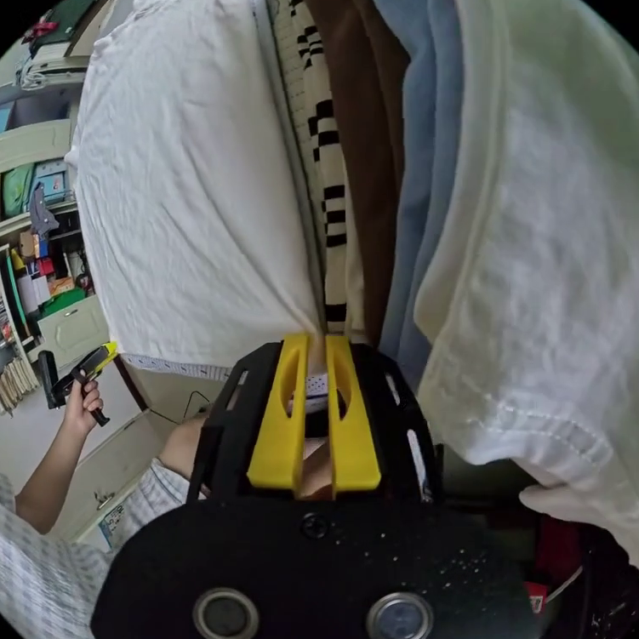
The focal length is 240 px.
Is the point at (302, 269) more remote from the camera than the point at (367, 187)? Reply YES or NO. YES.
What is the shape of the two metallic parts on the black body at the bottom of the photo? Round
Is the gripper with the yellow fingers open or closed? Open
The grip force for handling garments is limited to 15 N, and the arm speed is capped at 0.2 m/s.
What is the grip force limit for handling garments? 15 N
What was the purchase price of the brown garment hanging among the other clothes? The price of the brown garment cannot be determined from the photo.
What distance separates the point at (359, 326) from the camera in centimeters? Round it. ~22 cm.
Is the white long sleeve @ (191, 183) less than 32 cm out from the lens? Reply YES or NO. YES.
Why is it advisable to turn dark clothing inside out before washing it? Turning dark clothing inside out reduces friction on the outer surface and helps to limit fading.
